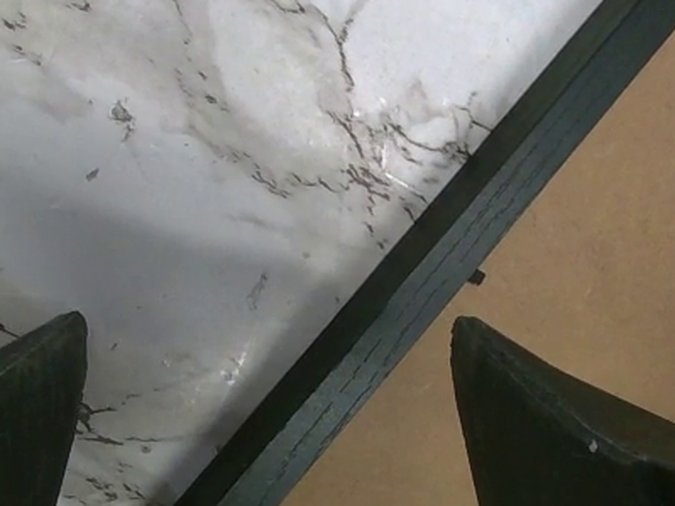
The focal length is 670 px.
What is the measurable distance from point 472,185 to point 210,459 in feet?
0.327

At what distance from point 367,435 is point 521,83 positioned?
10.5cm

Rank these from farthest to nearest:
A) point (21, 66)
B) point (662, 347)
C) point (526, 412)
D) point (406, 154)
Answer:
point (662, 347) > point (406, 154) > point (21, 66) > point (526, 412)

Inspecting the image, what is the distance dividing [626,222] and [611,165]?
0.063 ft

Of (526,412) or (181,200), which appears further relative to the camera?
(181,200)

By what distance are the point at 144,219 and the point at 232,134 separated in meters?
0.029

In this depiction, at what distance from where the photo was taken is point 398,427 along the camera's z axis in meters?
0.182

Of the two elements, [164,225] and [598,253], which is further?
[598,253]

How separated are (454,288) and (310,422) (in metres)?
0.050

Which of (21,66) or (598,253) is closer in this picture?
(21,66)

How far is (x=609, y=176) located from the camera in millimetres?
193

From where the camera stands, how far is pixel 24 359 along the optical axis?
0.365ft

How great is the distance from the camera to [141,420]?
163mm

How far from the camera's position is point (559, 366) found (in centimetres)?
20.1

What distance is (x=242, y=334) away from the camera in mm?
169

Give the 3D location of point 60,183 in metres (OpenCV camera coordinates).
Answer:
(-0.061, -0.015, 0.143)

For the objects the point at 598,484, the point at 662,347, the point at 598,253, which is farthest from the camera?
the point at 662,347

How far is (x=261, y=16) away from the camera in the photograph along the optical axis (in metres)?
0.153

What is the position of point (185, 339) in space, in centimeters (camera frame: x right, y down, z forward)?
(-3.8, 2.1, 16.3)

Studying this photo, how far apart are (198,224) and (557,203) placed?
9.9cm

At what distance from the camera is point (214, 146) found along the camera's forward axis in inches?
6.11

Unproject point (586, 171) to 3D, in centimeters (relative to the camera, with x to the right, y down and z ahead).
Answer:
(6.9, -2.3, 18.9)

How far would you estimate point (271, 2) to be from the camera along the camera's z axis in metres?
0.153
